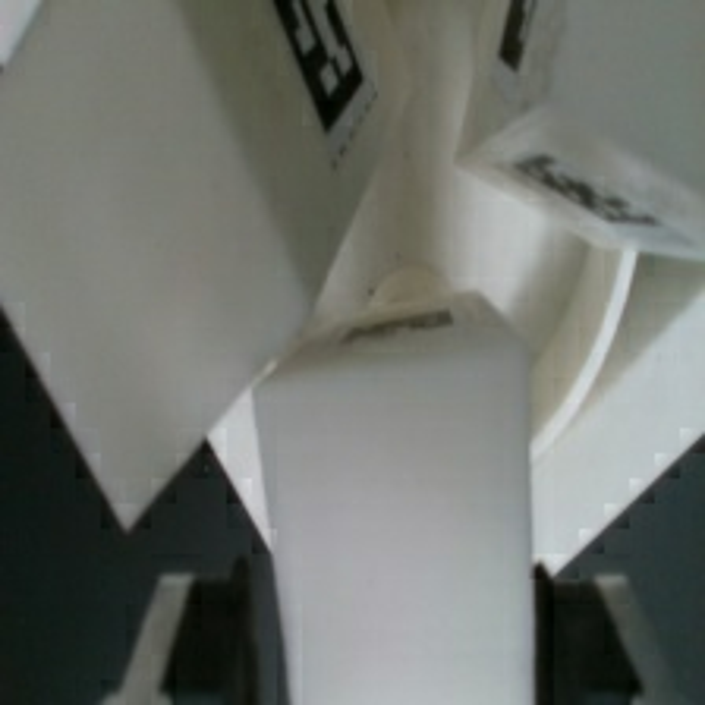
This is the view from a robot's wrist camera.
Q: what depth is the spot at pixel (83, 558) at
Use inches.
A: 7.4 inches
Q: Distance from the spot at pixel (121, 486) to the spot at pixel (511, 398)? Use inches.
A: 2.1 inches
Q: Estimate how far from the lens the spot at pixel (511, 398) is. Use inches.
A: 2.4 inches
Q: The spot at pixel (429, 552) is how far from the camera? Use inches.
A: 2.6 inches
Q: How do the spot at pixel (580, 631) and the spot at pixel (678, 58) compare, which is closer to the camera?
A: The spot at pixel (678, 58)
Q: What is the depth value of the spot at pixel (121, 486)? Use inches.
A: 2.8 inches
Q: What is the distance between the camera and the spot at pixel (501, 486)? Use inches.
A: 2.5 inches
